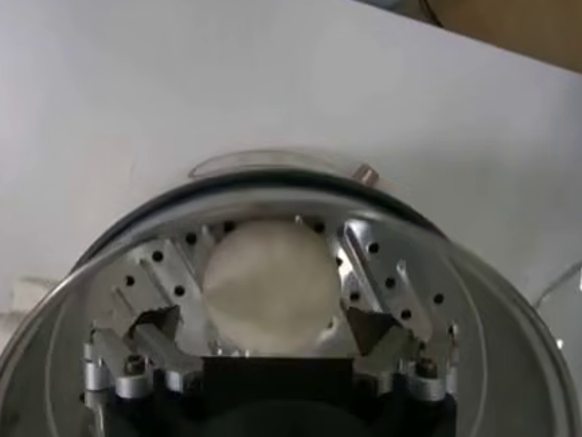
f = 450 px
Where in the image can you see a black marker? I can't answer that: there isn't a black marker in the photo.
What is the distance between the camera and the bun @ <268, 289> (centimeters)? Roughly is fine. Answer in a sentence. The bun @ <268, 289> is at a depth of 22 cm.
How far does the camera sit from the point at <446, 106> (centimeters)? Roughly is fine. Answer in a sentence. The depth of the point at <446, 106> is 41 cm.
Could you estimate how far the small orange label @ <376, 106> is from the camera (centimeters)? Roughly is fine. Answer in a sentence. No small orange label in view, so I can't say.
